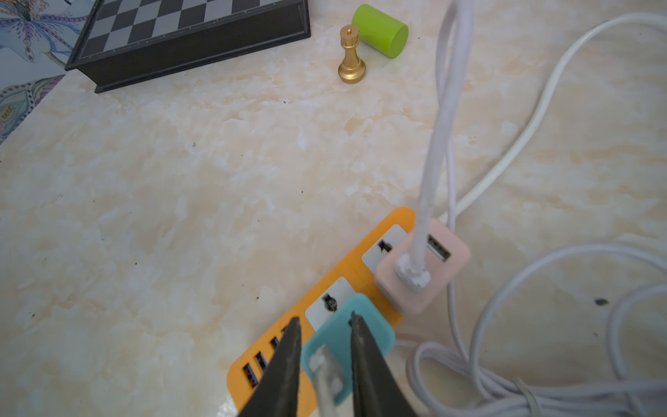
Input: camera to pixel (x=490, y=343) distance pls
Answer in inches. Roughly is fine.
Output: 6 inches
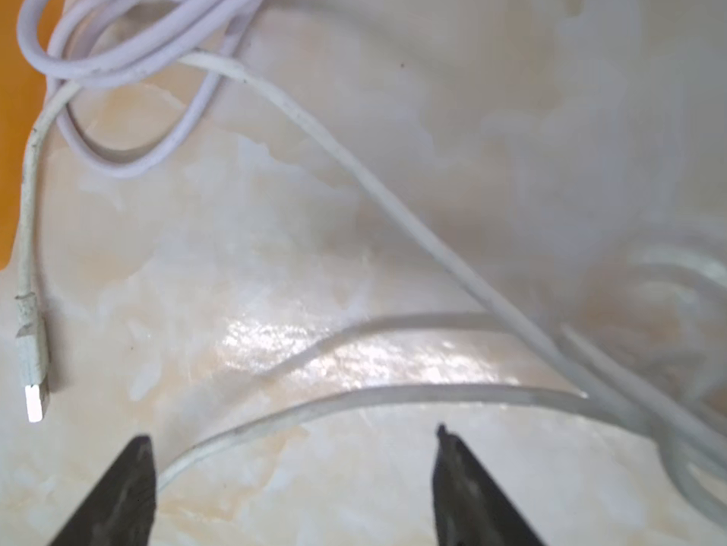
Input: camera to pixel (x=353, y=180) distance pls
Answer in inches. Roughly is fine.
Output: 5 inches
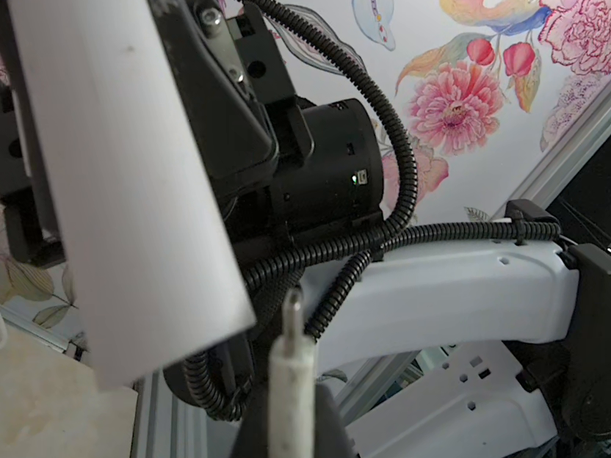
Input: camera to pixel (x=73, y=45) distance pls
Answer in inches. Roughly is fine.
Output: 3 inches
